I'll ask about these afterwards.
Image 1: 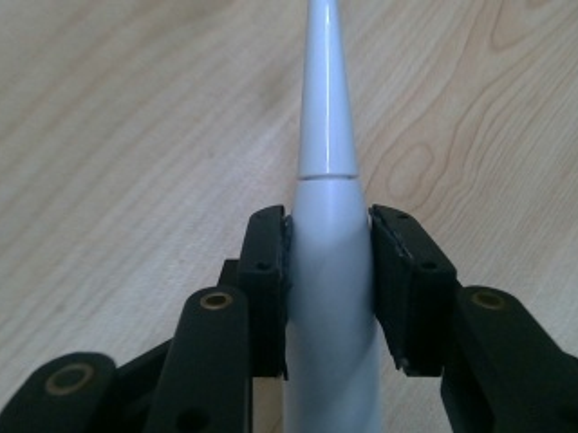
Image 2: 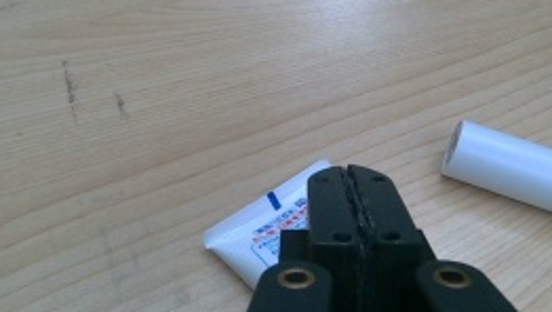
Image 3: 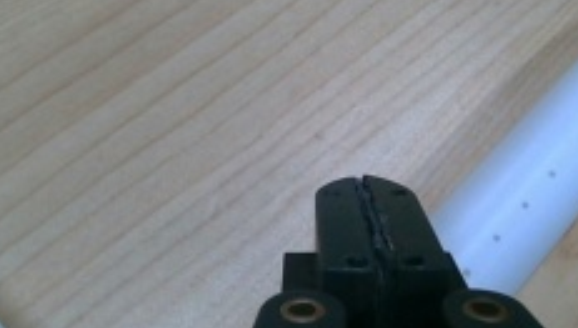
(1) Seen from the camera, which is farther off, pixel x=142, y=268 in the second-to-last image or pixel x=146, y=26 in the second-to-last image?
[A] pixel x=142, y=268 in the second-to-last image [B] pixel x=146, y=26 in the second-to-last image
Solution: B
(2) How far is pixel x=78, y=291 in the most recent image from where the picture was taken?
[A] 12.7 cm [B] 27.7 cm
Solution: A
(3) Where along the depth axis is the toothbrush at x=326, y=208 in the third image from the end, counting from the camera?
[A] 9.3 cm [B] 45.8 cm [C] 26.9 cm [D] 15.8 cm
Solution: A
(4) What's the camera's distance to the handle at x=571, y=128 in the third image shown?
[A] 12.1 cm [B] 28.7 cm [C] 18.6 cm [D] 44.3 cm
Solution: A
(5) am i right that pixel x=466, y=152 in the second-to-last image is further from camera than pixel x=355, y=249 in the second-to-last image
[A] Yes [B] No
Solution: A
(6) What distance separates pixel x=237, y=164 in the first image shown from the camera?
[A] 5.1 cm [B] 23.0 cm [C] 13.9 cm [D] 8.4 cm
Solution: C
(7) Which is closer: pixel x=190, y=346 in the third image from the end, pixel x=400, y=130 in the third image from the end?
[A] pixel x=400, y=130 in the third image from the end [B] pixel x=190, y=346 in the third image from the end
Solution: B
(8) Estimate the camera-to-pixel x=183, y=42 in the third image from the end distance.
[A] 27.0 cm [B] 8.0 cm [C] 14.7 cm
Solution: C
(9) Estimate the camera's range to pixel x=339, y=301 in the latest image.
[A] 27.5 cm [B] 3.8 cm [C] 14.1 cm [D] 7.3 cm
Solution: D
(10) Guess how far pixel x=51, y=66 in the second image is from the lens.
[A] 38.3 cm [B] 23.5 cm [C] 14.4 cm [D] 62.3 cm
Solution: B
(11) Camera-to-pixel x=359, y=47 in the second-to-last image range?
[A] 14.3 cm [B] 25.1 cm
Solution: B
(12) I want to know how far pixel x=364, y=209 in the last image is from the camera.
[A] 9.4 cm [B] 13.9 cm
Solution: A
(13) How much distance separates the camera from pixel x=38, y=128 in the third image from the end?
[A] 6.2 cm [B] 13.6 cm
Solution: B
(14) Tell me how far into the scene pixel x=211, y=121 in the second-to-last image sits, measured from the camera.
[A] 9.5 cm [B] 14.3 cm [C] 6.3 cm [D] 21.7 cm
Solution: D
